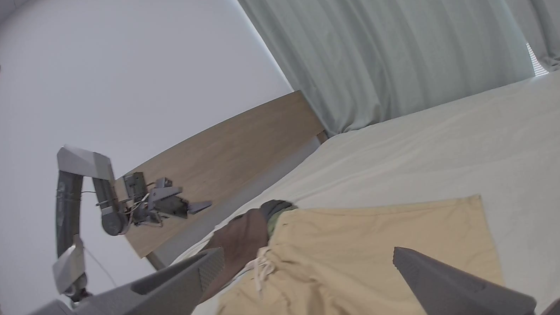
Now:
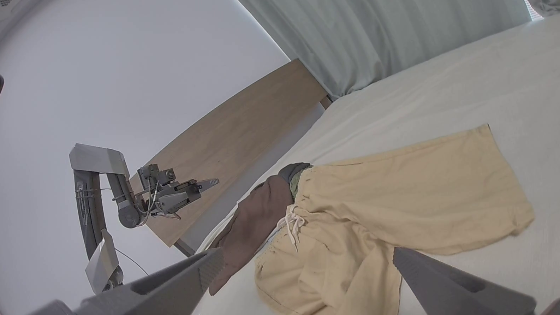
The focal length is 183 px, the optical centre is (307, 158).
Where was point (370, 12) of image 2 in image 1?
[376, 55]
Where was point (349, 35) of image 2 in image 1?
[353, 75]
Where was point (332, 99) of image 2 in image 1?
[328, 134]
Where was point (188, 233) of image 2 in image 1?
[162, 248]
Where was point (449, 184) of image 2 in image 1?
hidden
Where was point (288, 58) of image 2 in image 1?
[291, 89]
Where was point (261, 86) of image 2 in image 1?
[259, 112]
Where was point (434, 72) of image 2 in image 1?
[431, 123]
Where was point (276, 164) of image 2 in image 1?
[259, 197]
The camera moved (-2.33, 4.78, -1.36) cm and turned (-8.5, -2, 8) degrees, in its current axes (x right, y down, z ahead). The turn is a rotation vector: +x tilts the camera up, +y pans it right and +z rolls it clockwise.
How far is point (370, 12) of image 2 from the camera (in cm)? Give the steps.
In image 1: (376, 55)
Lens distortion: too large to triangulate
Depth ≈ 88.3 cm
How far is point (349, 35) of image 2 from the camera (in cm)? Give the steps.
In image 1: (353, 75)
Lens distortion: too large to triangulate
Depth ≈ 103.9 cm
